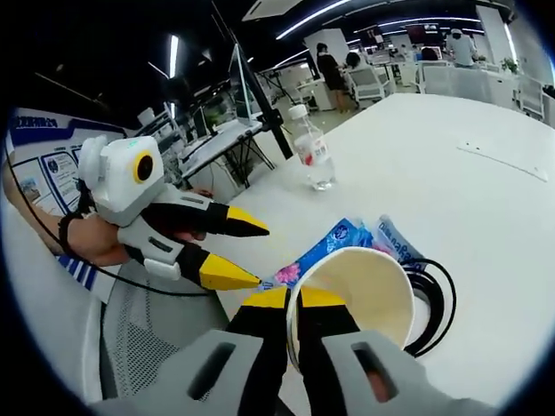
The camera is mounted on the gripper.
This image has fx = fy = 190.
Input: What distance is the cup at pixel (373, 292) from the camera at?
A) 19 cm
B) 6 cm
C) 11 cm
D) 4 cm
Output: C
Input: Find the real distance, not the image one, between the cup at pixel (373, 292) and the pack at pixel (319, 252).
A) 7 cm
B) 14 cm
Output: B
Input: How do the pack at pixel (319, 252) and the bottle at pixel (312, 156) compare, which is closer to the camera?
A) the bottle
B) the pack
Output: B
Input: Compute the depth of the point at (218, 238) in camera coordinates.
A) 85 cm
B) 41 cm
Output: B
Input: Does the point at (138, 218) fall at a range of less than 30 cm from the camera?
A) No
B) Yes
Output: B
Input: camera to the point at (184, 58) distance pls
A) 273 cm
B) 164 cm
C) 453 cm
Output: A
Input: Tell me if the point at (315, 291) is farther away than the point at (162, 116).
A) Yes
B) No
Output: B
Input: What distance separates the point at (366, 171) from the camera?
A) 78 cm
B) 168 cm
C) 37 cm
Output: C
